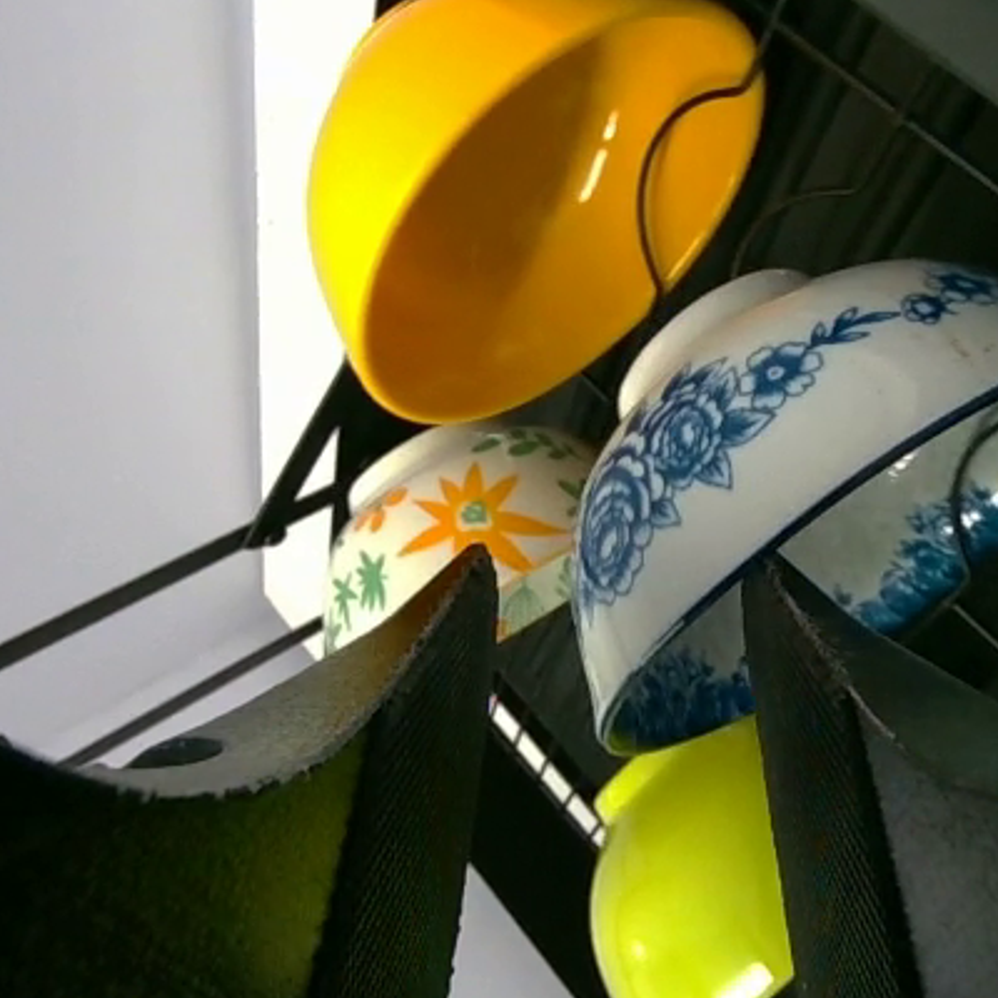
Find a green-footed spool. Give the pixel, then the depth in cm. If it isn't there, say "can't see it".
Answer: can't see it
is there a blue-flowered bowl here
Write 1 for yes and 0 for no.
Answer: 1
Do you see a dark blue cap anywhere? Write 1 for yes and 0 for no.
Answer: 0
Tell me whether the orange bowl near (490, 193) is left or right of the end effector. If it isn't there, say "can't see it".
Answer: left
